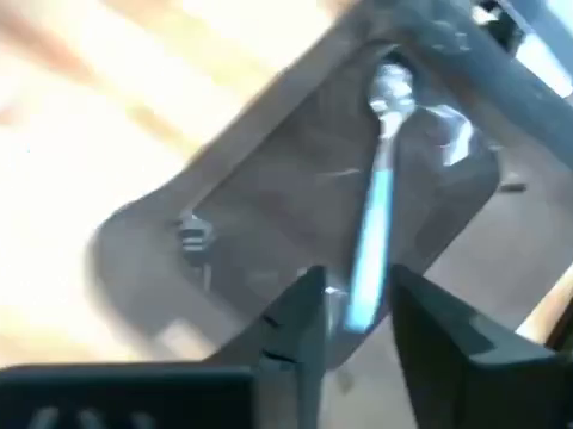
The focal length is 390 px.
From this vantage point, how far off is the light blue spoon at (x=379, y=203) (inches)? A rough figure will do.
9 inches

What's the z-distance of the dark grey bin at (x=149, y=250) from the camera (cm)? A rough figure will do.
21 centimetres

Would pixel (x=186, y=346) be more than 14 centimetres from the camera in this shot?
Yes

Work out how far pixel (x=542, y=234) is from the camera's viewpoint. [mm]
223 millimetres

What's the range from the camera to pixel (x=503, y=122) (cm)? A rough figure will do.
22 centimetres

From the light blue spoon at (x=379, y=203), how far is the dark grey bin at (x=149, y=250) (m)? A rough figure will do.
0.13 metres

